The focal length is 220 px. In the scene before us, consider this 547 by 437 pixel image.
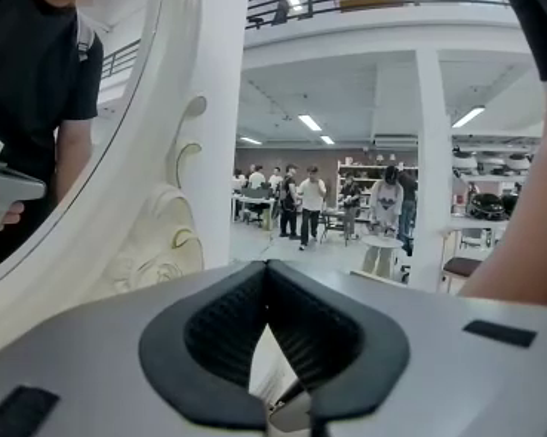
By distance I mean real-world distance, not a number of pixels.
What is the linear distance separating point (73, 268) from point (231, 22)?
476 millimetres

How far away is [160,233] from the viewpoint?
241 mm

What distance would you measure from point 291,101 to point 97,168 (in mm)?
3737

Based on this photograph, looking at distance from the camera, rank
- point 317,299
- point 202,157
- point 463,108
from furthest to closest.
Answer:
point 463,108 > point 202,157 > point 317,299

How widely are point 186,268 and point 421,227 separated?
212.7 centimetres

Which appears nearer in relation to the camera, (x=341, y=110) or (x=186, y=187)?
(x=186, y=187)

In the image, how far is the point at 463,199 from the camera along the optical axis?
1920 mm

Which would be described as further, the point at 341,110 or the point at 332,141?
the point at 332,141

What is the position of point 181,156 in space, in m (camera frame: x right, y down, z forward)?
(-0.110, -0.070, 0.245)

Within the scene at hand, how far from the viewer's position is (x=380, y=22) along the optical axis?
150.3 cm

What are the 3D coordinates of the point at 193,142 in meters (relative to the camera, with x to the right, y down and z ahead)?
(-0.099, -0.090, 0.253)

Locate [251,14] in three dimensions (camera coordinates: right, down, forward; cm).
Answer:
(-30.5, -280.2, 224.6)

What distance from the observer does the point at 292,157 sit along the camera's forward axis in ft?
14.903

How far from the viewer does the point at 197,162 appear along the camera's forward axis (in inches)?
12.02

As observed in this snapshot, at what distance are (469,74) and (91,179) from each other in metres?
3.476

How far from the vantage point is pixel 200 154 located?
0.315 meters

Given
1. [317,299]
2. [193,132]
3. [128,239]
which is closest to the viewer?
[317,299]

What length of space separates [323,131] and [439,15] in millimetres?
2997

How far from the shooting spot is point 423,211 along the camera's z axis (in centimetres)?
181.5

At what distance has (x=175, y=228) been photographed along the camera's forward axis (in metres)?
0.263

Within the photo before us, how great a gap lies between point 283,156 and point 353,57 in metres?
2.855

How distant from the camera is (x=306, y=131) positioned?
13.541 ft

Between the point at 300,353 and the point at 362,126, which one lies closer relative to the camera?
the point at 300,353
